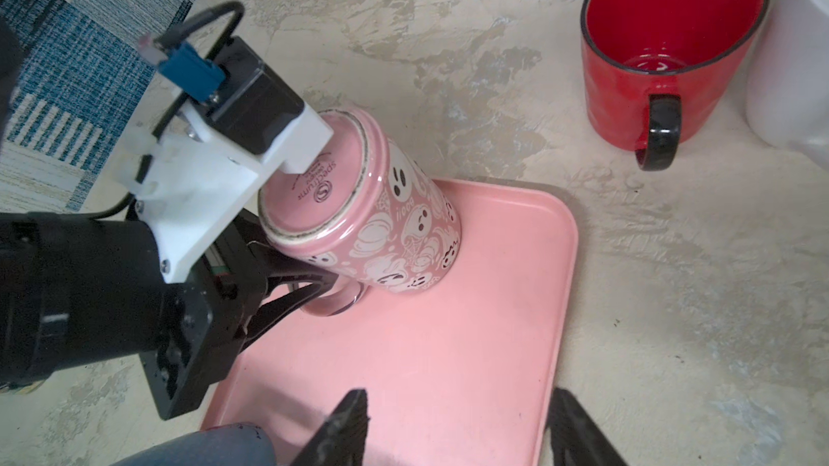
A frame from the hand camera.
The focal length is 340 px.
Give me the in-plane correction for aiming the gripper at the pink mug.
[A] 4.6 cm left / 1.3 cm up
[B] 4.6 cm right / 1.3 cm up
[A]
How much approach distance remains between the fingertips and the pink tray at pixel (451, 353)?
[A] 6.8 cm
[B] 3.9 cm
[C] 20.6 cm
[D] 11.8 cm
[D]
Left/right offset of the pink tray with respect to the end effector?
0.2 cm left.
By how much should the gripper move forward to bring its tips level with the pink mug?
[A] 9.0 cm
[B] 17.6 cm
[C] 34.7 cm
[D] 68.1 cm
[A]
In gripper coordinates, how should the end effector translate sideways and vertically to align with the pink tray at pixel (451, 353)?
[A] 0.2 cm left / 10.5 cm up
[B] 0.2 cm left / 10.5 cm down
[B]
